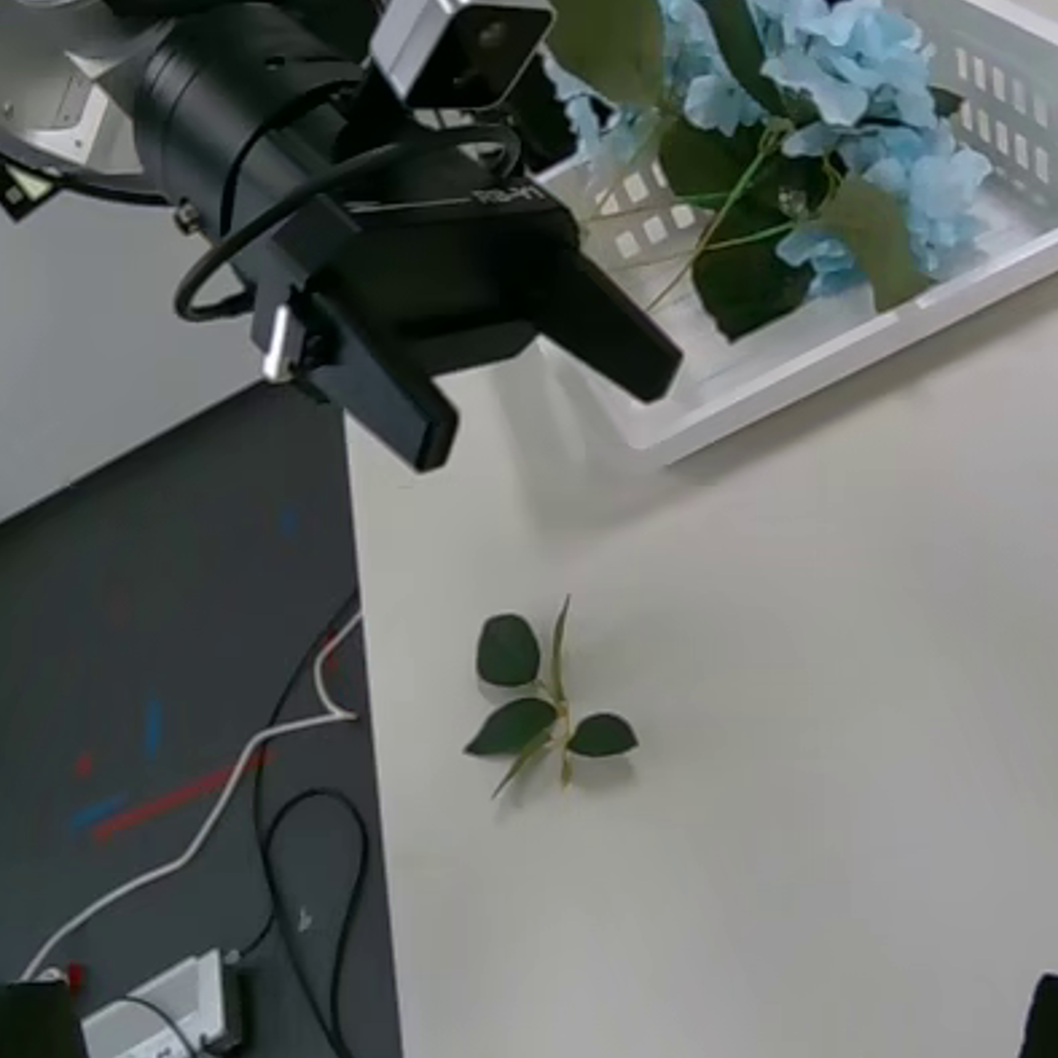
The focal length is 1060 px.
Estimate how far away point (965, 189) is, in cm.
64.3
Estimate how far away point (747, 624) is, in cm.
58.6
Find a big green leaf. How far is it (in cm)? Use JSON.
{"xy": [876, 226], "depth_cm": 65.4}
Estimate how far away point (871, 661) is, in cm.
53.6
